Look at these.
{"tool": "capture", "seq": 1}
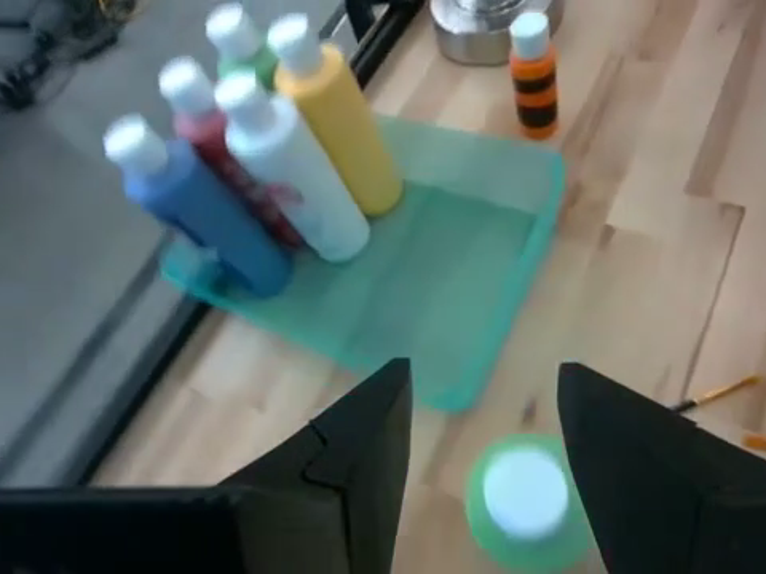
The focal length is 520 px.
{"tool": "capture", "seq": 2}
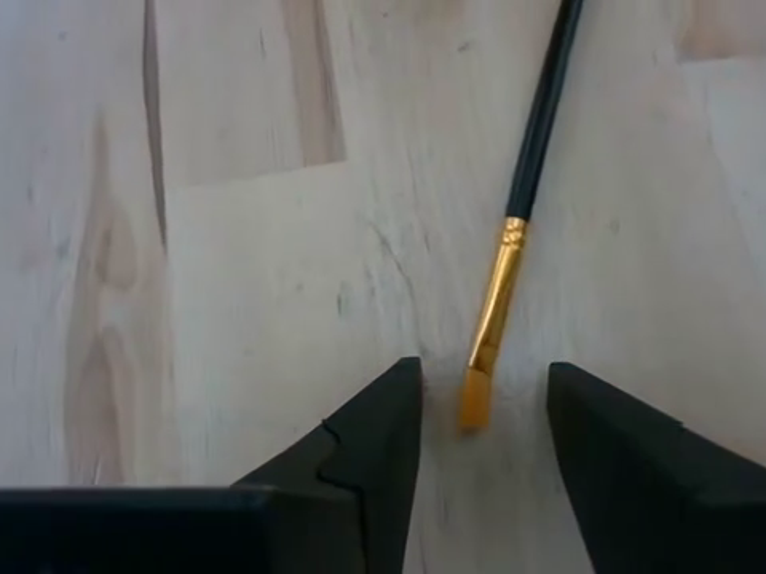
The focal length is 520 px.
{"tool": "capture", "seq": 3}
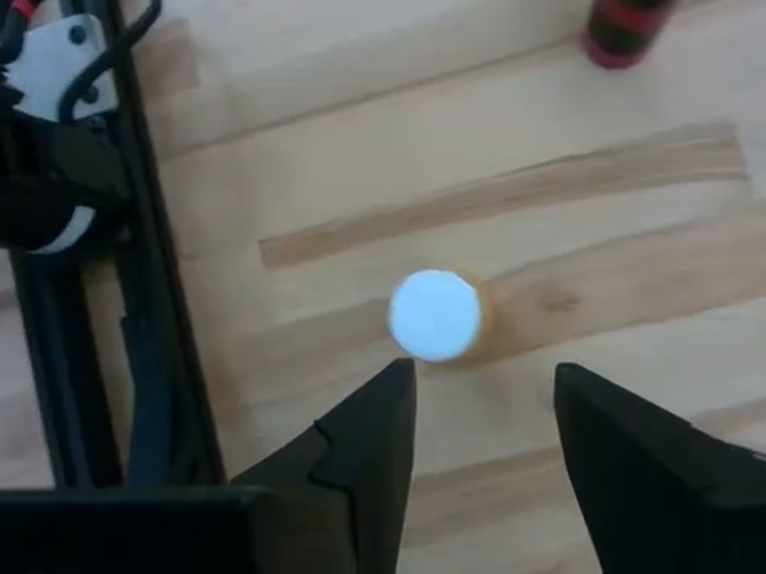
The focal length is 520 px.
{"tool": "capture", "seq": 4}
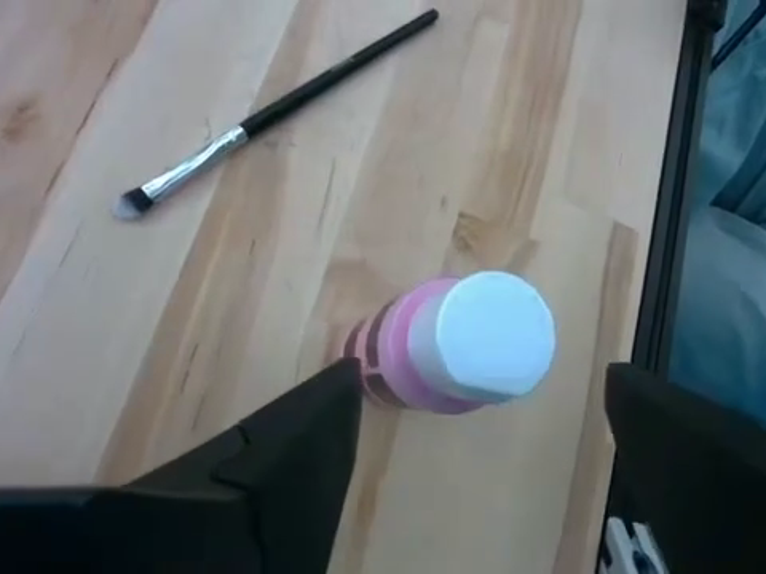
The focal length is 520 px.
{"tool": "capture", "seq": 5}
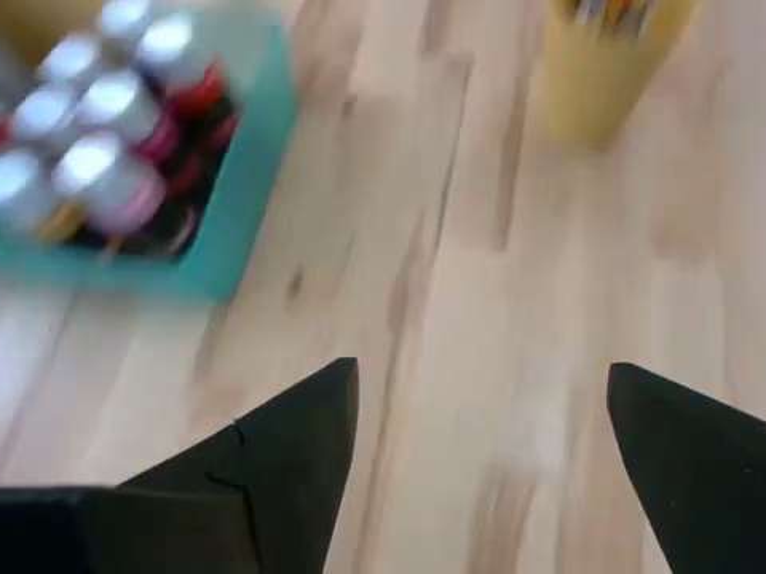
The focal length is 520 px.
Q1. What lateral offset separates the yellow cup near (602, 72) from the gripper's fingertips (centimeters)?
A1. 7.8cm right

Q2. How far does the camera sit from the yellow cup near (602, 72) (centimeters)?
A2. around 27.9cm

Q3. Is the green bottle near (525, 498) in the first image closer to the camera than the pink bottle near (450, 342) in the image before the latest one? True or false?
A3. false

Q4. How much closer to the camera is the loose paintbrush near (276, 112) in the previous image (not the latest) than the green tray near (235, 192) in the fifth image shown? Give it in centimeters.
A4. 10.3cm

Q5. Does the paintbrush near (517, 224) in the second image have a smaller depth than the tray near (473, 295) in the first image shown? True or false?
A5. true

